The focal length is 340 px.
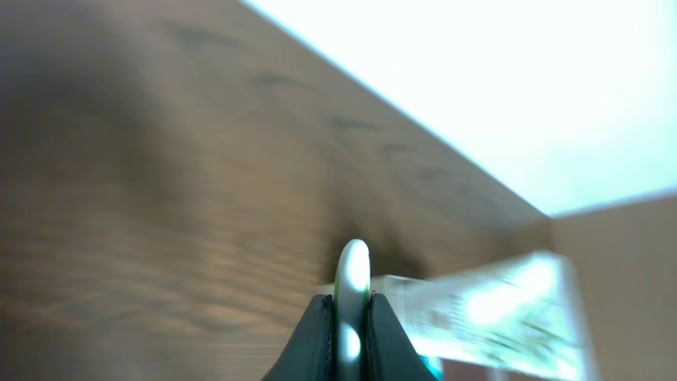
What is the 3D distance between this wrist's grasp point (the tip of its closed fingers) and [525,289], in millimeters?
181

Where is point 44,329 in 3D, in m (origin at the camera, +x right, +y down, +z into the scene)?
(-0.175, 0.081, 0.200)

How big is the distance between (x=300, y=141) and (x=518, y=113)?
0.395 metres

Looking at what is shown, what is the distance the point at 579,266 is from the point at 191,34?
107.1 cm

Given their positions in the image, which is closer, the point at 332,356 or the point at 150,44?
the point at 332,356

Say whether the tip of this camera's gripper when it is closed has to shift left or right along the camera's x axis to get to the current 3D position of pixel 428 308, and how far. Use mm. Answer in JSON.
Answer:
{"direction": "right", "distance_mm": 68}

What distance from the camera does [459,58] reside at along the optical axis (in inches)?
18.23

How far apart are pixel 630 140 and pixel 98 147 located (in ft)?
2.714

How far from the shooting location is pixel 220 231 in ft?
0.968

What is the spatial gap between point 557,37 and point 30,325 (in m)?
0.573

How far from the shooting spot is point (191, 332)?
0.256 m

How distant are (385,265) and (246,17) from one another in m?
0.340

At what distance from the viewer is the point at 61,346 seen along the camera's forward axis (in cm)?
20.3

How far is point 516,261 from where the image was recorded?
2.528 ft

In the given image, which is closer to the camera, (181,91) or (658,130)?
(181,91)

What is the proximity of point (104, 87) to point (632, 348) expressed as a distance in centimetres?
108.4

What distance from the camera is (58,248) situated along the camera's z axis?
0.215 metres

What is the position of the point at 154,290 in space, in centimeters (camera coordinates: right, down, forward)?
(-13.5, 7.1, 24.7)

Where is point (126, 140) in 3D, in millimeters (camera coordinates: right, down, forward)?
(-166, -40, 262)

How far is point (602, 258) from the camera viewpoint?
91.0cm

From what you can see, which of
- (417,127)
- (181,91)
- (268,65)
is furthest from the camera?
(417,127)

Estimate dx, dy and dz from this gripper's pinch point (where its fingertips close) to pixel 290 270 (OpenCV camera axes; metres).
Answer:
(-0.049, 0.043, 0.239)

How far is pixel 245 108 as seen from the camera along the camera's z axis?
352 mm

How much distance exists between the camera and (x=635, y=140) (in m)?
0.643

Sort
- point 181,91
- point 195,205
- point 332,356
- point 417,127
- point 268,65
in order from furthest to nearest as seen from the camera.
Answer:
point 417,127 > point 268,65 > point 181,91 > point 195,205 > point 332,356

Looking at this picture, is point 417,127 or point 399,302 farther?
point 417,127

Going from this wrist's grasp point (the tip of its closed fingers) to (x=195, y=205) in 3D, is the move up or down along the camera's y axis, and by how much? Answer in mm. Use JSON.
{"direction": "up", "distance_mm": 22}
